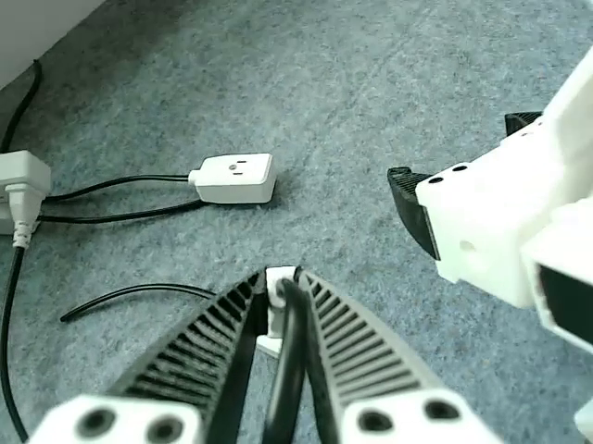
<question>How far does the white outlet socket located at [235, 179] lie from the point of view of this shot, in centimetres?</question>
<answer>26.8 centimetres</answer>
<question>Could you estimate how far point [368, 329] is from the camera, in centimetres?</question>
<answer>9.8 centimetres</answer>
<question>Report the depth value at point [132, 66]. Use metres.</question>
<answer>0.384 metres</answer>
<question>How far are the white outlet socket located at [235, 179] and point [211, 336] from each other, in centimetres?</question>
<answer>17.9 centimetres</answer>
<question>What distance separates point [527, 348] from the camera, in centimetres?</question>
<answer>21.8 centimetres</answer>
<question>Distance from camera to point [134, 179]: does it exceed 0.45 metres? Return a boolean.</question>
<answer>false</answer>
